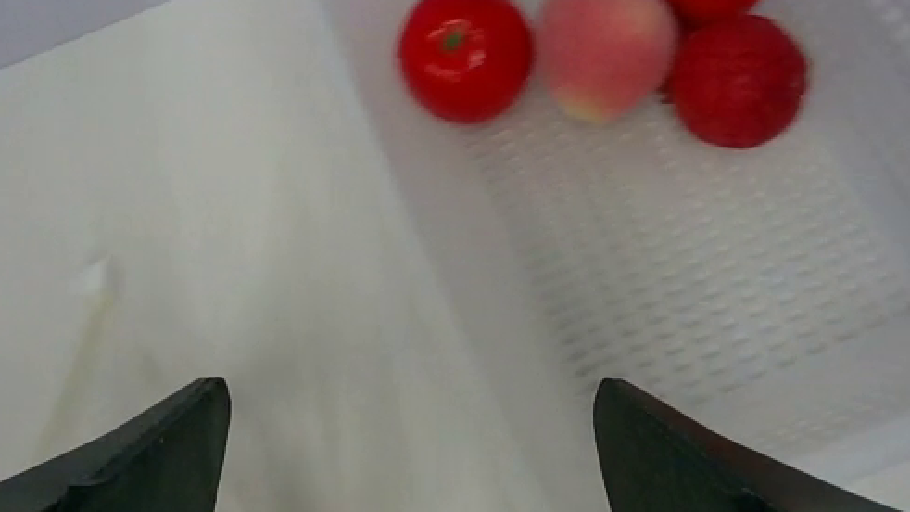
**Question:** To shift a digital zoom from framing the red berry to framing the red tomato @ <466, 51>, which horizontal direction must the view pan in the image, left or right?
[1] left
[2] right
**Answer:** 1

**Question:** In the camera image, which one lacks the other on its left side: the red berry or the red tomato @ <466, 51>?
[1] the red berry
[2] the red tomato
**Answer:** 2

